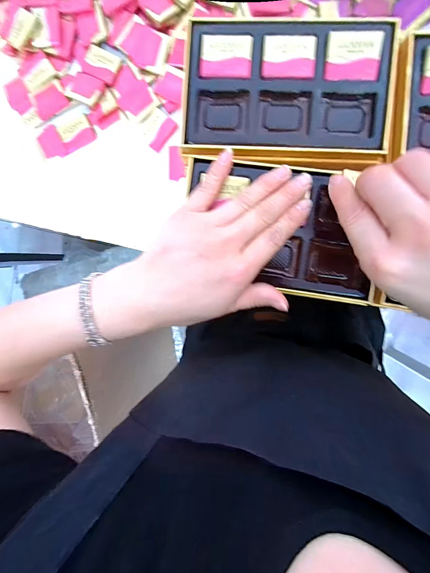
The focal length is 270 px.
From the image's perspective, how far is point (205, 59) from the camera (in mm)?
215

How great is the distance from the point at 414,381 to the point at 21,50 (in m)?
1.443

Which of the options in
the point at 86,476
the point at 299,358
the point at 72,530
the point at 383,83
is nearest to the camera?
the point at 72,530

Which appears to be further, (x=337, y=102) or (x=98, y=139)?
(x=98, y=139)

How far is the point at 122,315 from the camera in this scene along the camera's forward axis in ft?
0.647

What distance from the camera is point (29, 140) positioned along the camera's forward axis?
1.063 ft

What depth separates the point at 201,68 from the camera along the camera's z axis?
0.710 feet

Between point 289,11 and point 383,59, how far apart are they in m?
0.152

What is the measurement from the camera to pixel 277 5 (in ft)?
0.942

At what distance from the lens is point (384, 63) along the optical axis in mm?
205

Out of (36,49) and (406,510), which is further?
(36,49)

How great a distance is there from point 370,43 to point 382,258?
0.582ft

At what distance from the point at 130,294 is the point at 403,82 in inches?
10.23

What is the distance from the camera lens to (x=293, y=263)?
229 mm

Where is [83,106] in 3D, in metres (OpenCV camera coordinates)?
(-0.153, -0.209, 0.313)

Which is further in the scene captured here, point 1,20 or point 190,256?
point 1,20

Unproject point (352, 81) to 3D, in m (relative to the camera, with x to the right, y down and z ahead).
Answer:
(0.107, -0.160, 0.209)

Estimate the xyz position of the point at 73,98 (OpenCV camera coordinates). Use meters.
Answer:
(-0.163, -0.217, 0.311)

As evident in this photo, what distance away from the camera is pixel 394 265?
14.4 cm

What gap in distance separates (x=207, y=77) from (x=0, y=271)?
123.3 centimetres

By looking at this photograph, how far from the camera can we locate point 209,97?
0.220 m

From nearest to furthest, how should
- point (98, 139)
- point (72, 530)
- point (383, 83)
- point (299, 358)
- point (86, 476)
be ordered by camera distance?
point (72, 530)
point (86, 476)
point (383, 83)
point (299, 358)
point (98, 139)

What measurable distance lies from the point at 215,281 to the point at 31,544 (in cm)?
16.4
